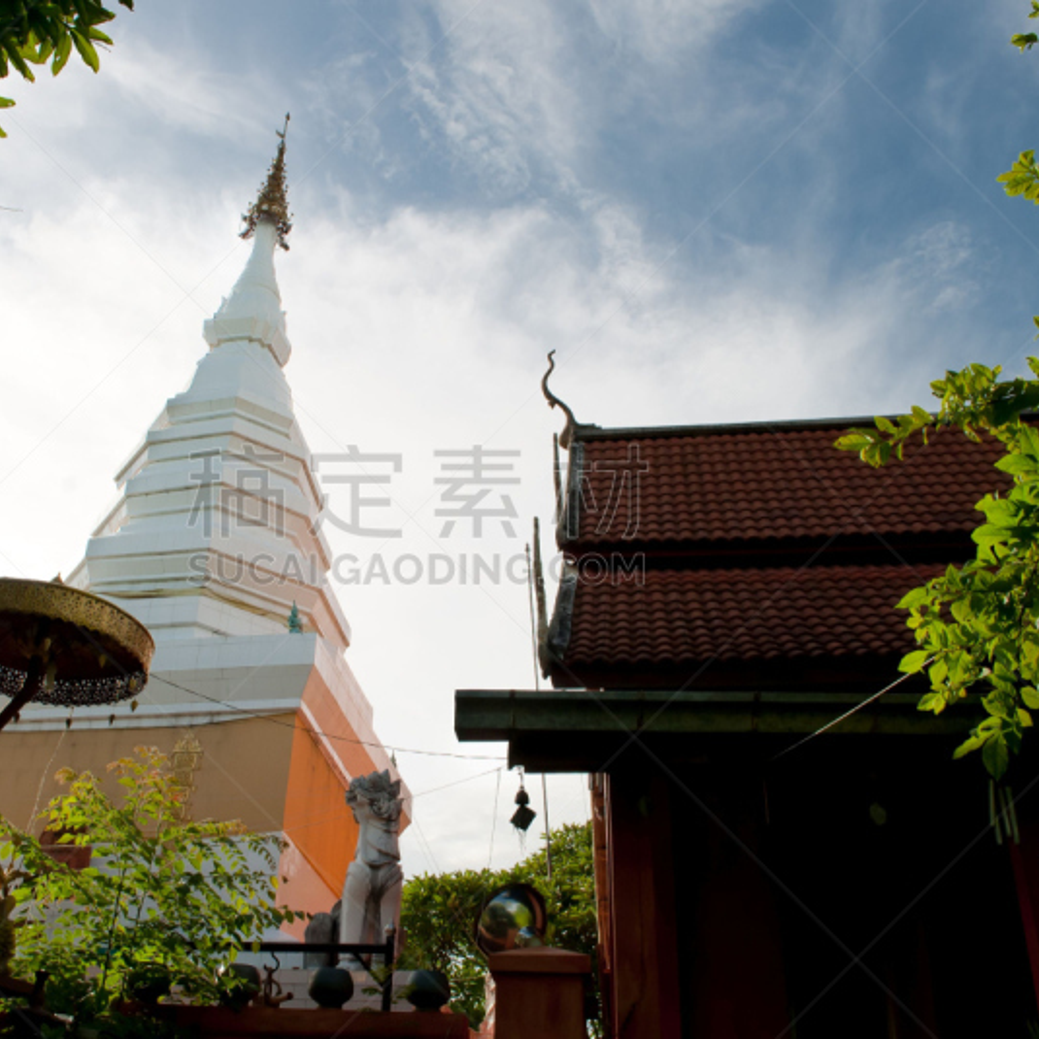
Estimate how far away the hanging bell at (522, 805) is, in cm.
549.2
